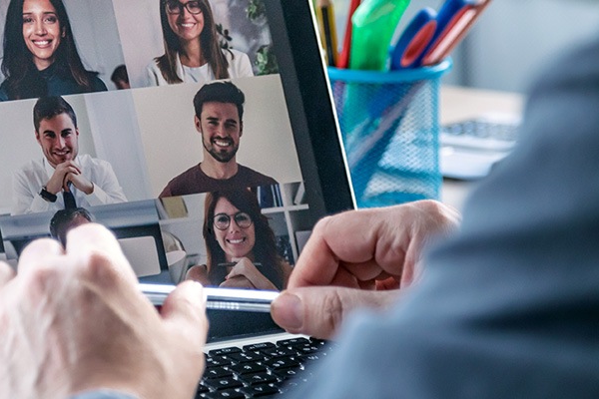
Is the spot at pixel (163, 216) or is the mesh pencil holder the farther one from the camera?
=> The mesh pencil holder.
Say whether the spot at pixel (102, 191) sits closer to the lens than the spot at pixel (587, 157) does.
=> No.
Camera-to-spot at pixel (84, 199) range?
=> About 37.5 in.
